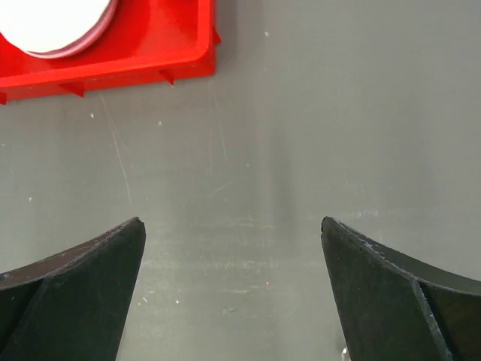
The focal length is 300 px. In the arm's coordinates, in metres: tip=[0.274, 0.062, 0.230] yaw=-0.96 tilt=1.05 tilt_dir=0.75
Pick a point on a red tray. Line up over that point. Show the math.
Red tray: pixel (158, 40)
Spot straight below the gripper: (278, 226)
Gap right in the picture ≈ -0.166 m
Gap up in the picture ≈ 0.264 m
Picture right, in the arm's axes = (cos(yaw), sin(yaw)) = (cos(-0.96), sin(-0.96)) = (0.574, -0.819)
Picture up, in the arm's axes = (-sin(yaw), cos(yaw)) = (0.819, 0.574)
Move = gap right × picture right + gap up × picture up = -0.166 × (0.574, -0.819) + 0.264 × (0.819, 0.574) = (0.121, 0.287) m
Goal = tip + move = (0.274, 0.062) + (0.121, 0.287) = (0.395, 0.349) m
Length of the move = √(0.121² + 0.287²) = 0.311 m
Lined up before moving (within 0.02 m)? 0.311 ≥ 0.02, so no
